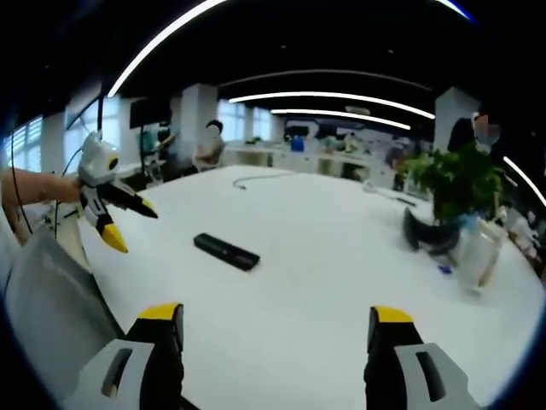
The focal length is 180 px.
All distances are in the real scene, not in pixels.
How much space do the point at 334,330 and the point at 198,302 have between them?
18.7cm

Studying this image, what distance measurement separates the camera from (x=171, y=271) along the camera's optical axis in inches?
10.54

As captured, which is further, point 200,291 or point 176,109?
point 176,109

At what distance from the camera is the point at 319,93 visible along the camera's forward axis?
143.74 inches

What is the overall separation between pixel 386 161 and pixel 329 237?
293.7cm

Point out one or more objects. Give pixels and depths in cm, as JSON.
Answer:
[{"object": "remote control", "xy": [226, 251], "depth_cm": 31.1}, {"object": "table", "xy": [341, 256], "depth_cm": 33.2}]

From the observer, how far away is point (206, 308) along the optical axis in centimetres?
21.1

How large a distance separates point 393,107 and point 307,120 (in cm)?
248.0

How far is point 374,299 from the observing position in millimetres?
228

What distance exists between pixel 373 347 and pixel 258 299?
0.627 ft

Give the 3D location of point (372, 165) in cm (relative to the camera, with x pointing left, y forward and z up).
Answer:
(-144.6, 227.6, 78.7)

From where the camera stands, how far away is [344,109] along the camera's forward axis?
3.940 metres

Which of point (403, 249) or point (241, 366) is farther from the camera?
point (403, 249)

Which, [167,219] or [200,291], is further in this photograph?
[167,219]

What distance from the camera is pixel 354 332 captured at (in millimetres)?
180

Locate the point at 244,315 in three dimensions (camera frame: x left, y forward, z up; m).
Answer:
(0.038, 0.208, -0.125)

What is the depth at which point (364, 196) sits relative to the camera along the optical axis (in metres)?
0.734

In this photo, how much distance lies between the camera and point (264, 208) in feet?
1.766
